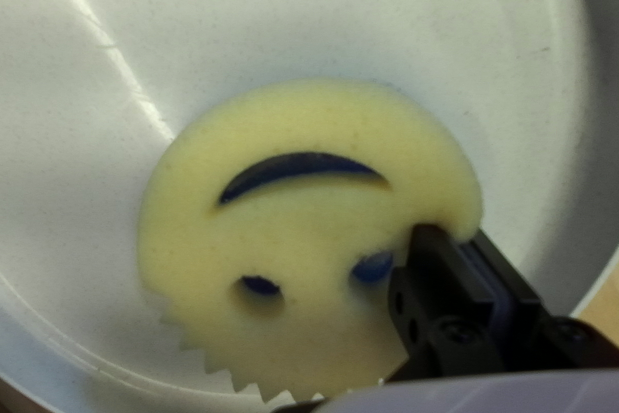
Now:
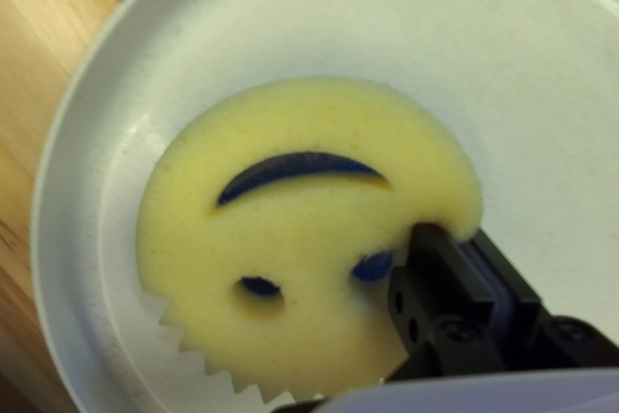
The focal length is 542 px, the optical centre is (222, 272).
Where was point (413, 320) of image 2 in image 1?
on the gripper
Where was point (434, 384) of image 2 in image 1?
on the gripper
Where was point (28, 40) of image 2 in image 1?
out of view
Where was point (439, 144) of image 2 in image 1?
moved
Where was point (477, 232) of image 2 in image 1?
on the gripper
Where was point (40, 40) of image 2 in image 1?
out of view
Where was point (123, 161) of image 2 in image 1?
out of view
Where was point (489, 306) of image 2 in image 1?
on the gripper
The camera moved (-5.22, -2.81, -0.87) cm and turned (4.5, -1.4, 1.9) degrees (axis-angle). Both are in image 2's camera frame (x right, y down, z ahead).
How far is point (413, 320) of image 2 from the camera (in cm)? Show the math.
Same point in image 1: it moves with the camera, so can't triangulate
Depth ≈ 13.1 cm
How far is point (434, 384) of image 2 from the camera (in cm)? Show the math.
Same point in image 1: it moves with the camera, so can't triangulate
Depth ≈ 7.8 cm
